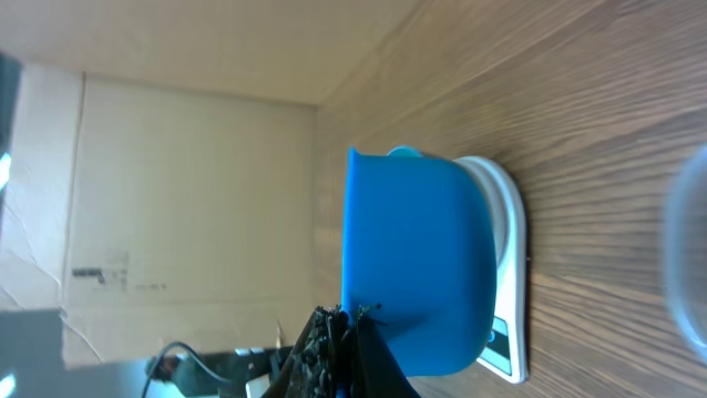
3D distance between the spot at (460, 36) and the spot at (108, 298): 114.0 cm.
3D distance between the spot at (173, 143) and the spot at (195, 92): 16.4 cm.
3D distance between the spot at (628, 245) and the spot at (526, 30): 21.9 cm.
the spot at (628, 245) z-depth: 25.5 cm.
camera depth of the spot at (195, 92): 105.2 cm.
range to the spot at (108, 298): 103.0 cm.
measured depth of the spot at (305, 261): 118.1 cm.
